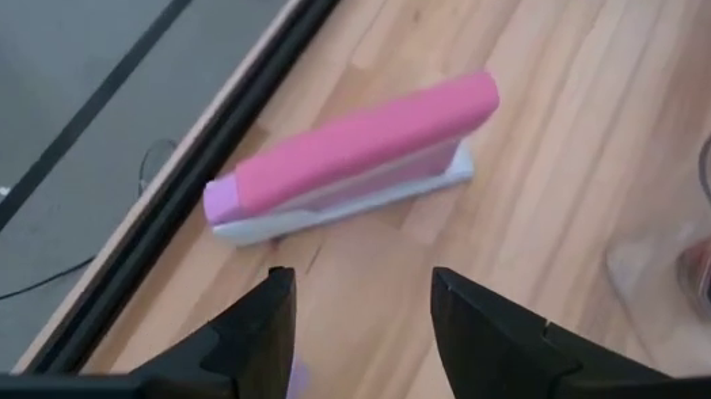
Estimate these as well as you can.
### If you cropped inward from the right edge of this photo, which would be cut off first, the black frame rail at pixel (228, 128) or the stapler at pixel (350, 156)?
The stapler

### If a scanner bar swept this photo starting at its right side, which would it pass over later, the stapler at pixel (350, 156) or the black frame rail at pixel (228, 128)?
The black frame rail

